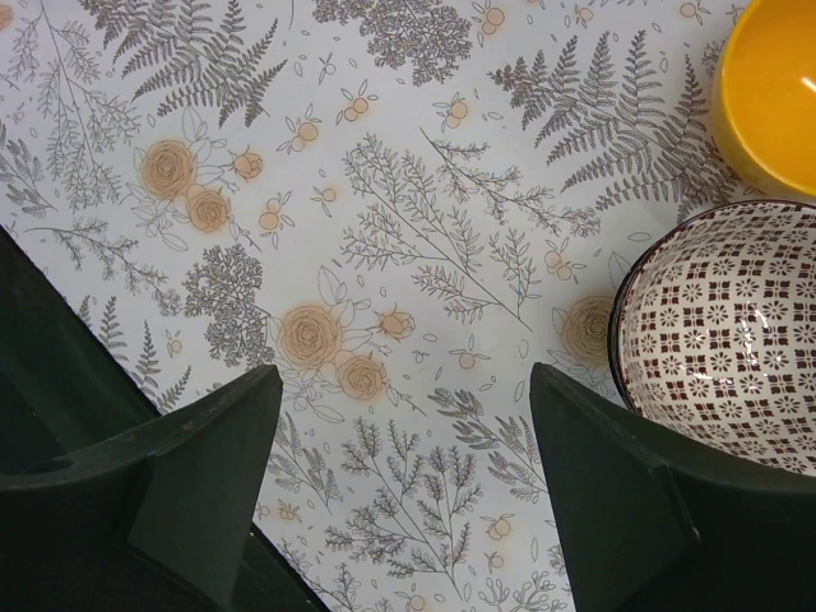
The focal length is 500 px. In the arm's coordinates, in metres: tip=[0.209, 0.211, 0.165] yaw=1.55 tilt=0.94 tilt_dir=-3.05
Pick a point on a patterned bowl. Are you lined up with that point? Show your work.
Patterned bowl: pixel (732, 333)
Where the gripper would land if lowered straight down: (445, 359)
Offset right in the image ≈ 0.146 m
Offset up in the image ≈ 0.015 m
Image right, in the arm's axes = (cos(yaw), sin(yaw)) = (cos(1.55), sin(1.55)) = (0.021, 1.000)
Image up, in the arm's axes = (-sin(yaw), cos(yaw)) = (-1.000, 0.021)
Move = offset right × image right + offset up × image up = 0.146 × (0.021, 1.000) + 0.015 × (-1.000, 0.021) = (-0.012, 0.146) m
Goal = tip + move = (0.209, 0.211) + (-0.012, 0.146) = (0.197, 0.357) m
Length of the move = √((-0.012)² + 0.146²) = 0.146 m
Lined up (within 0.02 m)? 0.146 ≥ 0.02, so no
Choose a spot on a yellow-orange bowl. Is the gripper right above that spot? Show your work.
Yellow-orange bowl: pixel (772, 96)
Where the gripper would land if lowered straight down: (445, 359)
Offset right in the image ≈ 0.170 m
Offset up in the image ≈ 0.137 m
Image right, in the arm's axes = (cos(yaw), sin(yaw)) = (cos(1.55), sin(1.55)) = (0.021, 1.000)
Image up, in the arm's axes = (-sin(yaw), cos(yaw)) = (-1.000, 0.021)
Move = offset right × image right + offset up × image up = 0.170 × (0.021, 1.000) + 0.137 × (-1.000, 0.021) = (-0.133, 0.173) m
Goal = tip + move = (0.209, 0.211) + (-0.133, 0.173) = (0.076, 0.384) m
Length of the move = √((-0.133)² + 0.173²) = 0.218 m
Lined up (within 0.02 m)? 0.218 ≥ 0.02, so no
